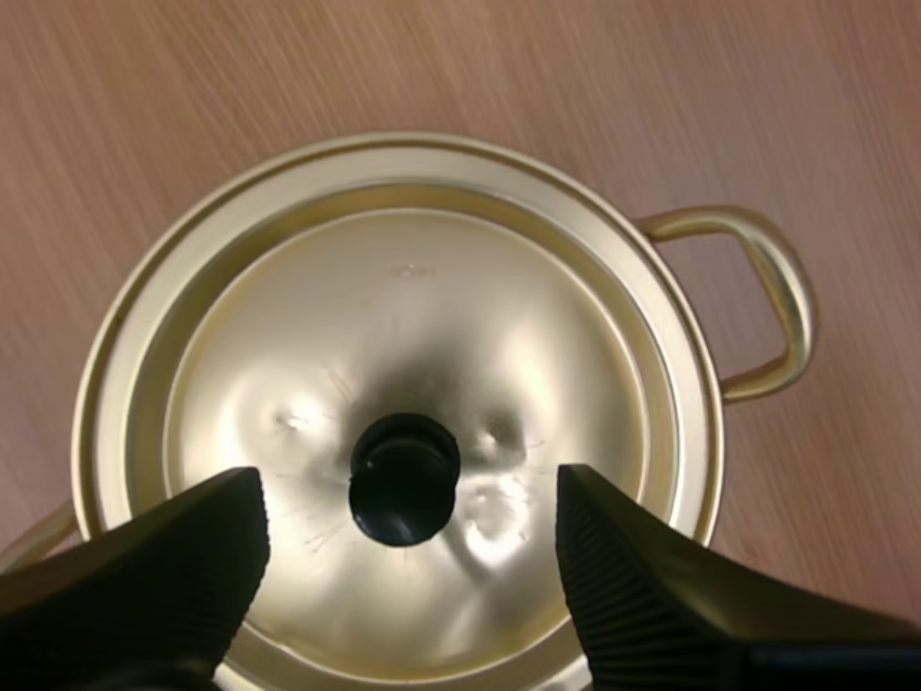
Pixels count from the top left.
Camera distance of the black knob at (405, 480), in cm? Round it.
12 centimeters from the camera.
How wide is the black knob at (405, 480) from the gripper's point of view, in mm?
Close to 24 millimeters.
